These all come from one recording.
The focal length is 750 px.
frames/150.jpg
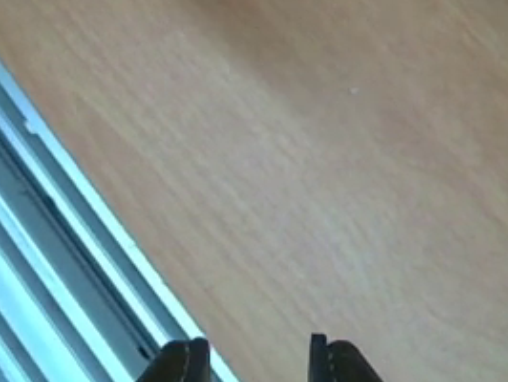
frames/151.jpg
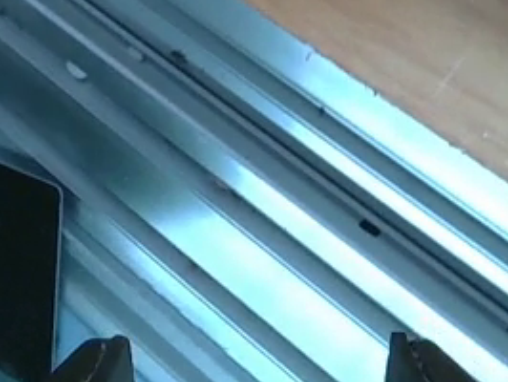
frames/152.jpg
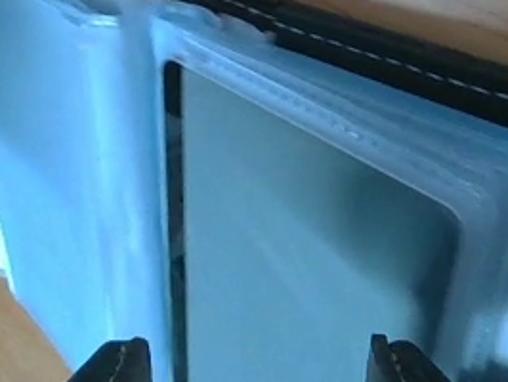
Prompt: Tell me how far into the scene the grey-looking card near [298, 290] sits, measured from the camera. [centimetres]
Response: around 11.5 cm

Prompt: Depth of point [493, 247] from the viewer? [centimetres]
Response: around 8.9 cm

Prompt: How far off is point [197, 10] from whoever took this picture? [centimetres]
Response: around 11.3 cm

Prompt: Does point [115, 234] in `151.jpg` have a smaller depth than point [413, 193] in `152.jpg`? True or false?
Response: false

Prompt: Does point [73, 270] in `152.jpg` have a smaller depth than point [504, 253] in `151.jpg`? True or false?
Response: true

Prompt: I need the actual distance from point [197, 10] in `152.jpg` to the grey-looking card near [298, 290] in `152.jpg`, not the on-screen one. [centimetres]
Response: around 4.5 cm

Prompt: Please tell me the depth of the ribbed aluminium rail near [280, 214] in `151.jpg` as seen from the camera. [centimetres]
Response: around 21.7 cm

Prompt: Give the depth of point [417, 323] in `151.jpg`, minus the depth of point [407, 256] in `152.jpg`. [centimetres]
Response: 10.9 cm

